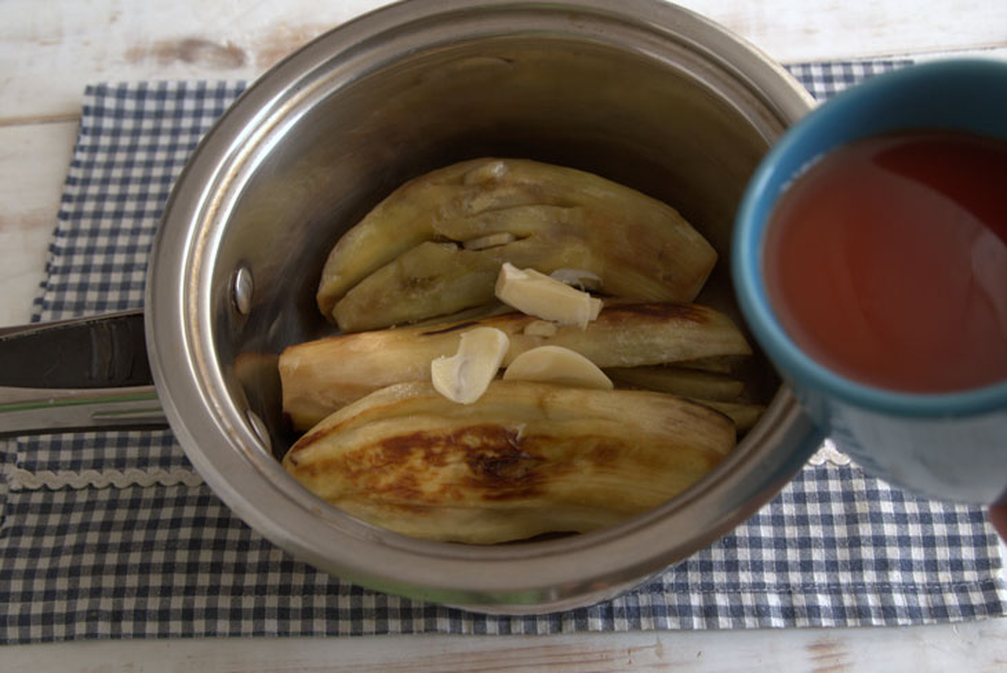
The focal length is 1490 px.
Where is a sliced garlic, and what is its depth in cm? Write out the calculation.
Location: (557, 368)
Endpoints: (511, 363), (610, 379)
Span in pixels = √((610 − 511)² + (379 − 363)²) = 100 px
Physical span ≈ 2.8 cm
Distance = focal length × physical span ÷ span in pixels = 1490 × 2.8 ÷ 100 = 41.7 cm
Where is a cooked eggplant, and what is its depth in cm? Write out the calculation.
Location: (415, 352)
Endpoints: (283, 377), (730, 323)
Span in pixels = √((730 − 283)² + (377 − 323)²) = 450 px
Physical span ≈ 12.9 cm
Distance = focal length × physical span ÷ span in pixels = 1490 × 12.9 ÷ 450 = 42.7 cm
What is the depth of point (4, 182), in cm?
53.3
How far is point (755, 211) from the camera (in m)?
0.329
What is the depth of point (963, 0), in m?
0.540
